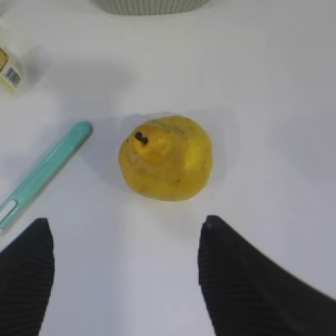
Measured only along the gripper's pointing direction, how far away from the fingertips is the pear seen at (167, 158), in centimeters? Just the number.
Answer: 10.7
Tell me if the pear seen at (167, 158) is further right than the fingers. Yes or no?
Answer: yes
